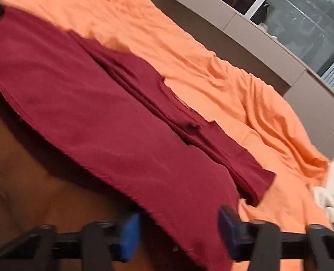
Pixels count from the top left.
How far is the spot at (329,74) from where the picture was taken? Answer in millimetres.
2082 mm
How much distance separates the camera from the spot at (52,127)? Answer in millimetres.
186 mm
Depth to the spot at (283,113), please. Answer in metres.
1.011 m
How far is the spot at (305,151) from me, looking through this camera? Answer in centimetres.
91.2 cm
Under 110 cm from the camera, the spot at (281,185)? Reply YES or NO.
YES
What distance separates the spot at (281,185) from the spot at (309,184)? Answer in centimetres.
28.6 cm
